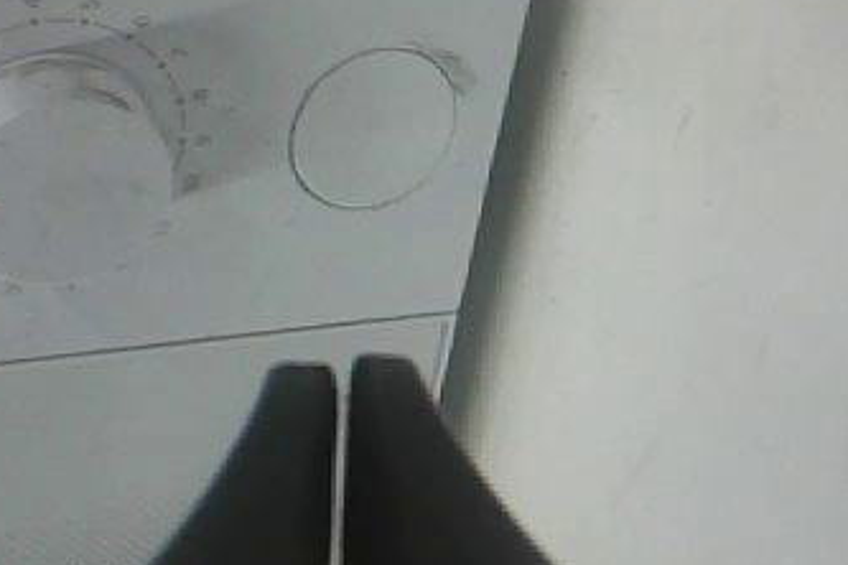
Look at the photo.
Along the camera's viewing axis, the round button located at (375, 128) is 24.8 centimeters out.
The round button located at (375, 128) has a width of 3.5 centimeters.
